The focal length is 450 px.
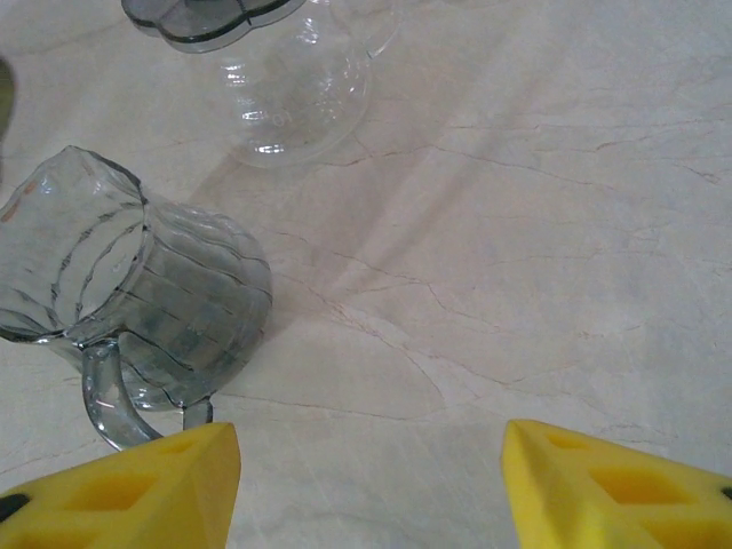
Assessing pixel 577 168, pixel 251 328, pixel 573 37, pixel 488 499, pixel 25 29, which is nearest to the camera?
pixel 488 499

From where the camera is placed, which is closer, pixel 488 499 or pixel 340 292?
pixel 488 499

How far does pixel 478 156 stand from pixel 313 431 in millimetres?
174

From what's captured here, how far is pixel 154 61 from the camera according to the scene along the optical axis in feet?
1.117

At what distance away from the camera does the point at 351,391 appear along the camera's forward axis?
22.2cm

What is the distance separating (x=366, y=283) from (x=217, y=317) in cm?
7.9

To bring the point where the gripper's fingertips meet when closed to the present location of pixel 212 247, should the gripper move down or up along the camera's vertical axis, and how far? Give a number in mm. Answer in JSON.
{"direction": "up", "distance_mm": 48}

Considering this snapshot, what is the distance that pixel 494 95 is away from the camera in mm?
268

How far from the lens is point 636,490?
71 millimetres

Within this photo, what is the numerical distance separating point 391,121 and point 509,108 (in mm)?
70

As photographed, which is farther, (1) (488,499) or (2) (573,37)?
(2) (573,37)

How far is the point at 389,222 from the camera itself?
0.825 feet

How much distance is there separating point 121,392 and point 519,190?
21.0cm

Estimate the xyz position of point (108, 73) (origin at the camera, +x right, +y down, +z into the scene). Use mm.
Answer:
(-196, -157, 345)

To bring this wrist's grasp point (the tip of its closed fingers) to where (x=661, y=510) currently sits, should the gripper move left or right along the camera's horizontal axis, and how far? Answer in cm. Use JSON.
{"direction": "right", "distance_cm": 3.8}

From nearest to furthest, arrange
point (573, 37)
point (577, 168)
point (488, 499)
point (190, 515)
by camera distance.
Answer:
point (190, 515)
point (488, 499)
point (577, 168)
point (573, 37)

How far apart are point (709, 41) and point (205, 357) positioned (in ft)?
1.053

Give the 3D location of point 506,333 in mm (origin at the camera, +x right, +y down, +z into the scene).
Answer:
(71, 28, 218)

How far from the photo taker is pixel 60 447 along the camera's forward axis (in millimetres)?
242

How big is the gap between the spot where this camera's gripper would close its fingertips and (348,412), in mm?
130

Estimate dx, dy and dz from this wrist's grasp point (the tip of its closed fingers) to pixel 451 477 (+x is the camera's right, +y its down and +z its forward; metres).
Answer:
(0.039, 0.055, 0.107)

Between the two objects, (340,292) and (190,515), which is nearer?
(190,515)

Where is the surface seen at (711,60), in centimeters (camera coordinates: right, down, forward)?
(19.6, -12.0, 24.8)

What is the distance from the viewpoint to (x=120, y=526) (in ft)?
0.185

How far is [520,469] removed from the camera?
0.084 meters

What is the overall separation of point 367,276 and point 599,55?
191 millimetres

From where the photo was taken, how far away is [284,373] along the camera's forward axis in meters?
0.232
